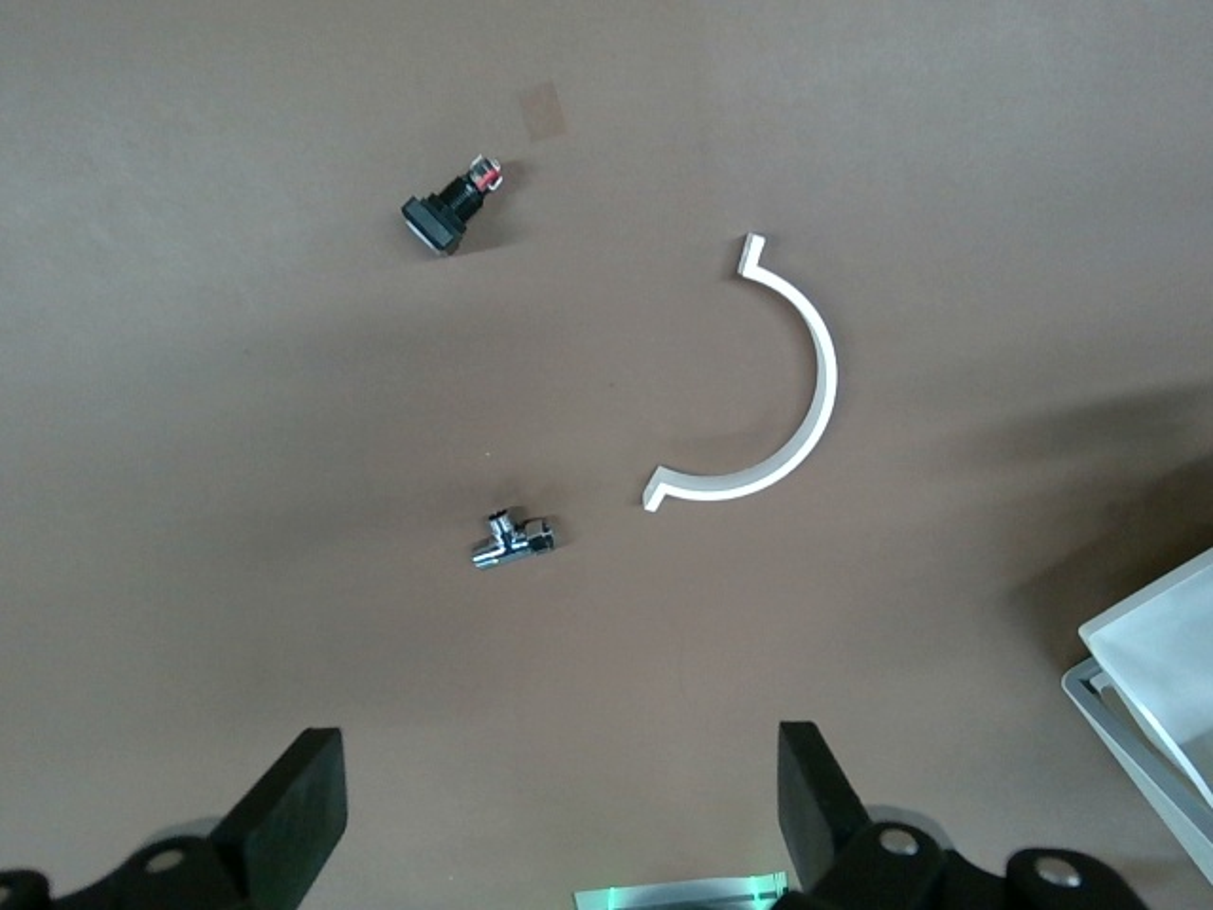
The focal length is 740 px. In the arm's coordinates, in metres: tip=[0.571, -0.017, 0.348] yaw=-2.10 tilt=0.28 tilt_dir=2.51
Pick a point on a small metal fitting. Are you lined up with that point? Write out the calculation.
Small metal fitting: pixel (512, 541)
Spot straight below the gripper: (610, 368)
Gap right in the picture: about -0.072 m
Gap up in the picture: about -0.120 m
Picture right, in the arm's axes = (cos(yaw), sin(yaw)) = (cos(-2.10), sin(-2.10)) = (-0.505, -0.863)
Picture up, in the arm's axes = (-sin(yaw), cos(yaw)) = (0.863, -0.505)
Move = gap right * picture right + gap up * picture up = -0.072 * (-0.505, -0.863) + (-0.120) * (0.863, -0.505) = (-0.067, 0.123) m
Goal = tip + move = (0.571, -0.017) + (-0.067, 0.123) = (0.504, 0.106) m
Length of the move = sqrt((-0.067)^2 + 0.123^2) = 0.140 m
Lined up (within 0.02 m)? 0.140 >= 0.02, so no
